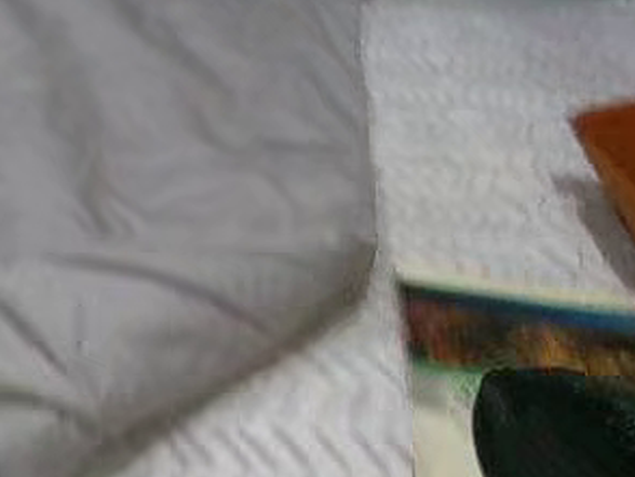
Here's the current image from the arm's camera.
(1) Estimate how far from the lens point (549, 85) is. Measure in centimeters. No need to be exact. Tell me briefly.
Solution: Point (549, 85) is at a depth of 94 cm.
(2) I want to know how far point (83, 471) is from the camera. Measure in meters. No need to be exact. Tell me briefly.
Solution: The camera is separated from point (83, 471) by 0.40 m.
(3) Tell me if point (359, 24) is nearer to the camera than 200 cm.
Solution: yes
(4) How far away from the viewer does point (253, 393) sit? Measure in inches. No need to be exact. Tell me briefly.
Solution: Measured from the camera, point (253, 393) is 19 in away.
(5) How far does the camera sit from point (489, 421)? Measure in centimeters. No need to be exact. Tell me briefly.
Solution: Seen from the camera, point (489, 421) lies at a depth of 11 cm.
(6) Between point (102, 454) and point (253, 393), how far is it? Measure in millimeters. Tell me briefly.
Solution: Point (102, 454) lies at a distance from point (253, 393) of about 108 mm.
